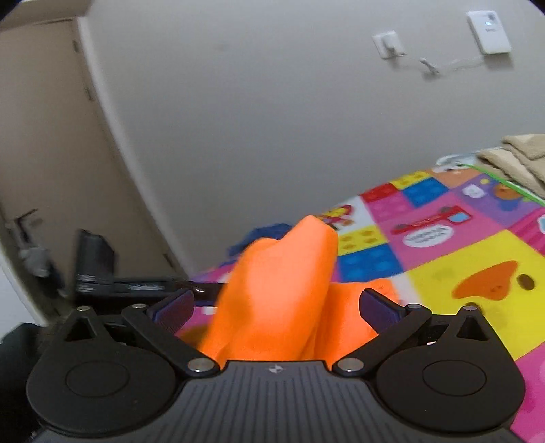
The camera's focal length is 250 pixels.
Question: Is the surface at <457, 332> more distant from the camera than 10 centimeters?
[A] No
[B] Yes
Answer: A

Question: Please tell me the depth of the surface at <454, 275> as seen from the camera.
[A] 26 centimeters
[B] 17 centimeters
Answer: A

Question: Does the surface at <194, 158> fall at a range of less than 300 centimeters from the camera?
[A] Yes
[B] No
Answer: A

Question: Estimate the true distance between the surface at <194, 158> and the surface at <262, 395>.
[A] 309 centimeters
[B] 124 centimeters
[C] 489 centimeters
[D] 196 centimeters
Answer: B

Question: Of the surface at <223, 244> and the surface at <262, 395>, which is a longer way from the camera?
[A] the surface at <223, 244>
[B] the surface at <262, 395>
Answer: A

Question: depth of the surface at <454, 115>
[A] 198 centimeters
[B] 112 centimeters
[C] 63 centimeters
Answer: C

